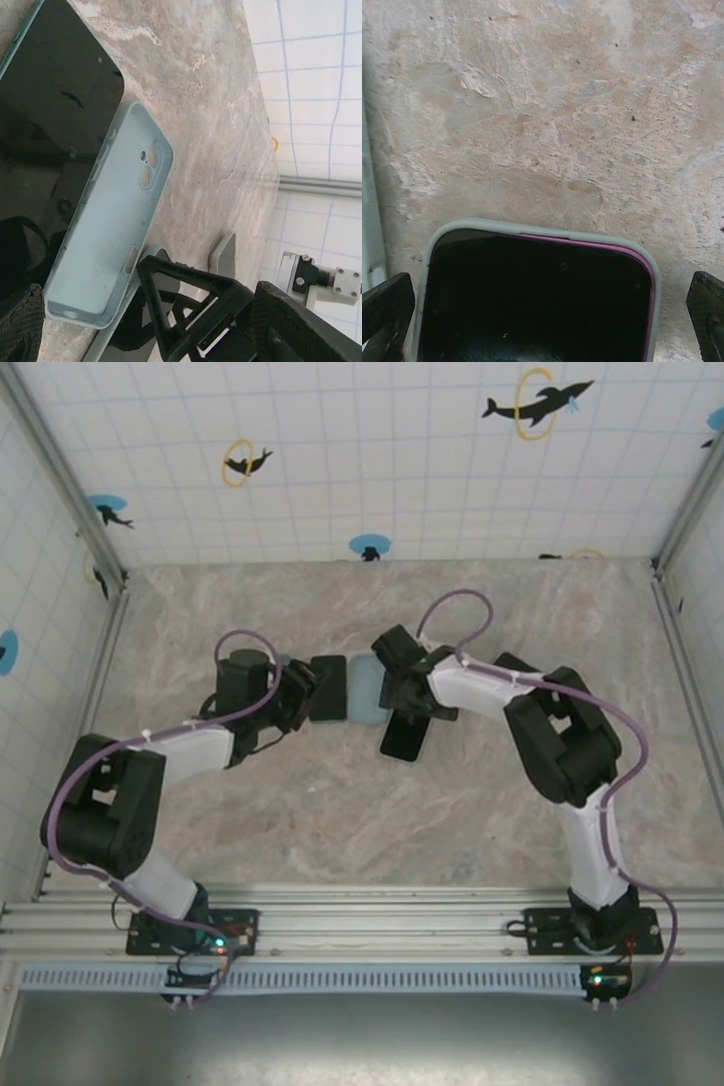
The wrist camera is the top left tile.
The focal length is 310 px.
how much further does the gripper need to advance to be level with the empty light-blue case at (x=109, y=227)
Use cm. It's 11.2 centimetres.
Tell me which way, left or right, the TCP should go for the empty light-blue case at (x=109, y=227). Confirmed: left.
